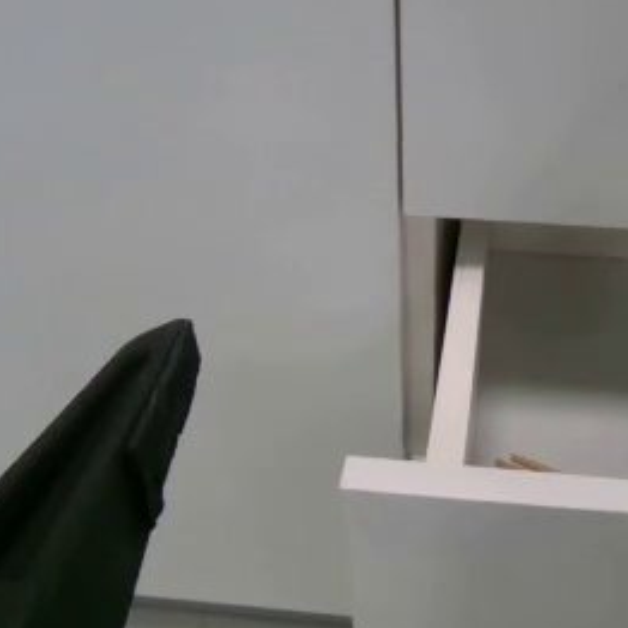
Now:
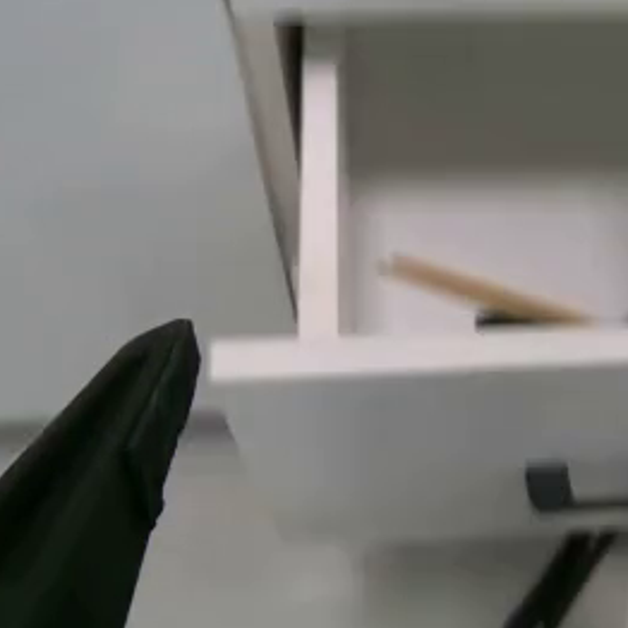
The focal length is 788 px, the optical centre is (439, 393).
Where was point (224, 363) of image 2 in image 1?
[349, 474]
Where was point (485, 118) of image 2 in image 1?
[607, 346]
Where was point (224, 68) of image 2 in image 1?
[385, 263]
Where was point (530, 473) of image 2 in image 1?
out of view
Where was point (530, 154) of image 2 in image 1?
out of view
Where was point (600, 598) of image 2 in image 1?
out of view
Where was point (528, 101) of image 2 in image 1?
out of view
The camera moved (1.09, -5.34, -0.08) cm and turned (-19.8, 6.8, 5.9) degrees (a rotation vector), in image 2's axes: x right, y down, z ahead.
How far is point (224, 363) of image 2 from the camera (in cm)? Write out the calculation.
Match in image 1: (349, 474)
Lens distortion: small
Without the rotation = (349, 474) rotated by (19.8, -6.8, -5.9) degrees = (243, 211)
Shift in y = 211 - 363 = -152 px
Pixels from centre = 211 - 393 = -182 px
Depth = (focal length * move down - pixels from centre * move ahead) / shift = (788 * (-5.34) - (-182) * (-0.08)) / (-152) = (-4207.92 - 14.56) / (-152) = -4222.48 / (-152) = 27.8 cm
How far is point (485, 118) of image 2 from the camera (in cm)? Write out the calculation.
Match in image 1: (607, 346)
Lens distortion: small
Without the rotation = (607, 346) rotated by (19.8, -6.8, -5.9) degrees = (500, 45)
Shift in y = 45 - 118 = -73 px
Pixels from centre = 45 - 393 = -348 px
Depth = (focal length * move down - pixels from centre * move ahead) / shift = (788 * (-5.34) - (-348) * (-0.08)) / (-73) = (-4207.92 - 27.84) / (-73) = -4235.76 / (-73) = 58.0 cm
